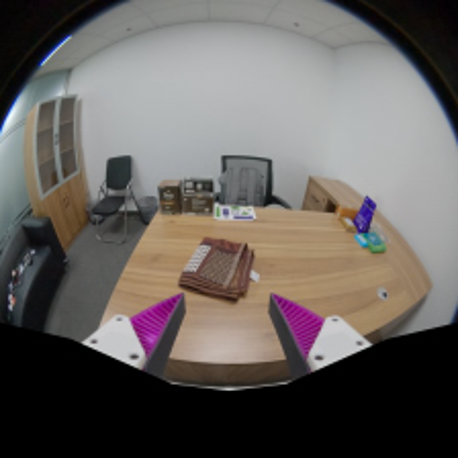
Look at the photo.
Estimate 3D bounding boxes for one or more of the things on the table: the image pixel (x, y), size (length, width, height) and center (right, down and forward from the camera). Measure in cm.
folded brown patterned cloth: [221, 268]; [18.6, 18.1, 5.4]; [-3.0, 11.8, 52.0] cm

